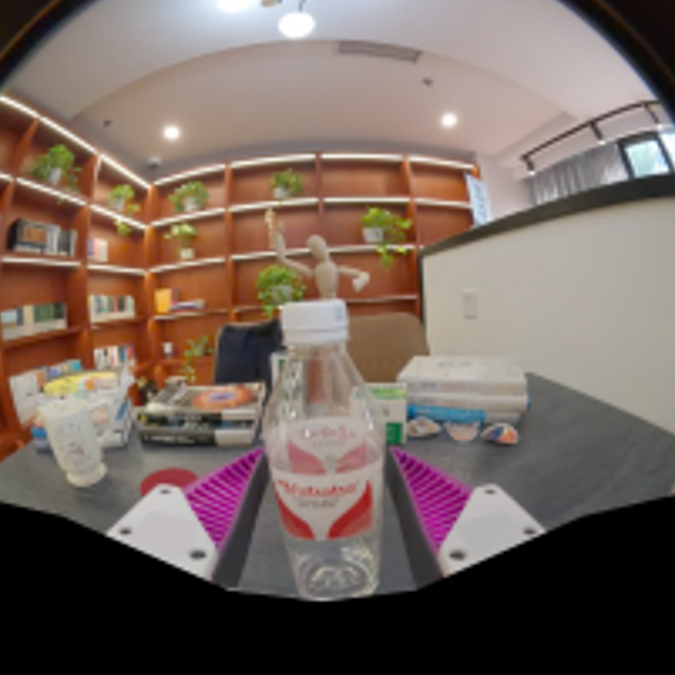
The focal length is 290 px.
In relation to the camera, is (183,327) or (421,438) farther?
(183,327)

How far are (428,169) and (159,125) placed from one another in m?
2.358

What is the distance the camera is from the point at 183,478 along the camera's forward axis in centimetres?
32.4

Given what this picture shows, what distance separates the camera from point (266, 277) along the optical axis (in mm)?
2175

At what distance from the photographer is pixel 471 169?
2225 millimetres

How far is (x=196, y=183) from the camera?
201.1 centimetres

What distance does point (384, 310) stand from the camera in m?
2.478

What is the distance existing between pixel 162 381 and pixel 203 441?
7.836 feet

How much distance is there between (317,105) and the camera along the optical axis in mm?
1656

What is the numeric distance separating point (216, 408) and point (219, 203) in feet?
7.592

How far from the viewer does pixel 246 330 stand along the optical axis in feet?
3.613

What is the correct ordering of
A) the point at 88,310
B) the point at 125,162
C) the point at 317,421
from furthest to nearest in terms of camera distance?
the point at 125,162 > the point at 88,310 > the point at 317,421

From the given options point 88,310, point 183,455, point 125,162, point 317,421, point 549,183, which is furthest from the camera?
point 549,183

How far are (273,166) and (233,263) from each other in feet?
3.068

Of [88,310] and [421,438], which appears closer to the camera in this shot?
[421,438]

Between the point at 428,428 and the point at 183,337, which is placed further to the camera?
the point at 183,337

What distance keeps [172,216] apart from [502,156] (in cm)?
310.7

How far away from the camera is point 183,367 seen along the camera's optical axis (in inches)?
94.44

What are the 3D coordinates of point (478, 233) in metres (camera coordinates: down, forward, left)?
(-0.338, 0.840, -0.466)

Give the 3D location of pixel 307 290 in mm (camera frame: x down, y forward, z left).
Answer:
(-385, 2371, 245)

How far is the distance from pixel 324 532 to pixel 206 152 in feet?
9.229

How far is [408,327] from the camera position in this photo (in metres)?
1.167

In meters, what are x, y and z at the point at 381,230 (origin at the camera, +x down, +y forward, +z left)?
(-0.853, 2.216, -0.354)
